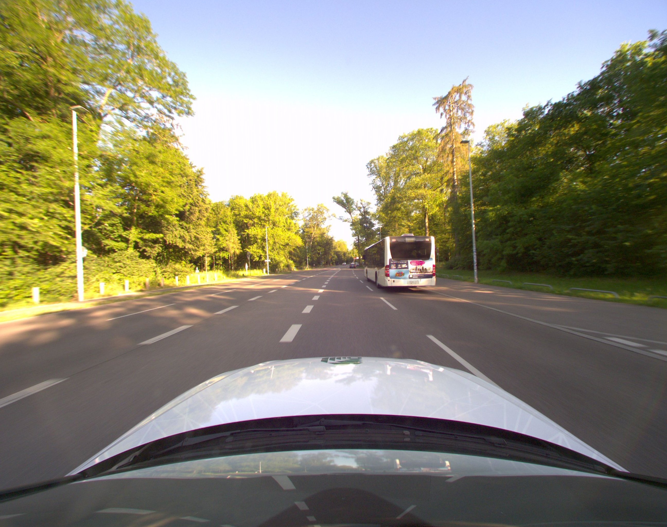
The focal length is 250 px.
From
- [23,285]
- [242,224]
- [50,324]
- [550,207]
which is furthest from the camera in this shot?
[242,224]

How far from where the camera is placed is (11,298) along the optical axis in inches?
439

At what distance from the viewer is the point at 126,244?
855 inches

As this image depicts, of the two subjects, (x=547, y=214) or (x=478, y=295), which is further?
(x=547, y=214)

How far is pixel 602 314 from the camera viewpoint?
682 cm

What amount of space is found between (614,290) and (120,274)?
29.9m

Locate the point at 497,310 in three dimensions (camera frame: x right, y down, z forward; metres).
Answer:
(4.87, 1.48, 7.66)

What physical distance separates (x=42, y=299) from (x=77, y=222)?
4919mm

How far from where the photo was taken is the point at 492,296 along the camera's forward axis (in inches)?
421

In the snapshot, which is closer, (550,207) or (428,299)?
(428,299)

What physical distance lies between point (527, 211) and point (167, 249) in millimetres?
37878

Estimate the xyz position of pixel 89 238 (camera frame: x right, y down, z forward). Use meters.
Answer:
(-21.22, -2.00, 21.25)

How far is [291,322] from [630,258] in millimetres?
18174

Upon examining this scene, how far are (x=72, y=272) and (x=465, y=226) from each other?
33152mm

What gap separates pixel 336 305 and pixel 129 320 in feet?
20.7

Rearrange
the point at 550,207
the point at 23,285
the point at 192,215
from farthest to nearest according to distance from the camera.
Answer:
the point at 192,215 → the point at 550,207 → the point at 23,285

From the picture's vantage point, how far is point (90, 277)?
583 inches

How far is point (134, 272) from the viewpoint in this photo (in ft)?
63.6

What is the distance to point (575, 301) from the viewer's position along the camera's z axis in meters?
9.07

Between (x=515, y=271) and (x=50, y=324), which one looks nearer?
(x=50, y=324)

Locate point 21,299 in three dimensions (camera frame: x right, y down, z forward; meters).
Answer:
(-14.57, 1.68, 11.49)

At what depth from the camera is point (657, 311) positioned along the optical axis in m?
7.09

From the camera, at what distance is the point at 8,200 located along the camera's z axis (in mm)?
12713
